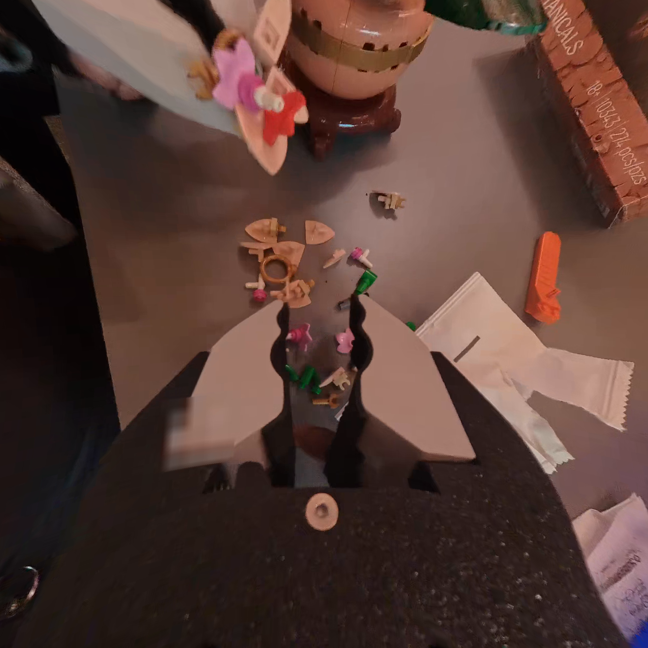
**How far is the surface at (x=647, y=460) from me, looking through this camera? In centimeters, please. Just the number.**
17.8

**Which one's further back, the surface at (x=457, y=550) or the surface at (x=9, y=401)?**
surface at (x=9, y=401)

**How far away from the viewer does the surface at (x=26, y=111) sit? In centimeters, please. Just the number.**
19.5

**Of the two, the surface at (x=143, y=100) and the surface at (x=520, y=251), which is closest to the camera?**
surface at (x=143, y=100)

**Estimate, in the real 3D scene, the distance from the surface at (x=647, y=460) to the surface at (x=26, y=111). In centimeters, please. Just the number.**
48.9

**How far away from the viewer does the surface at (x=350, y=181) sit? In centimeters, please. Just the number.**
18.5

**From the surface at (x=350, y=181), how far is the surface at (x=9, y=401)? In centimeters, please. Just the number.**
25.8

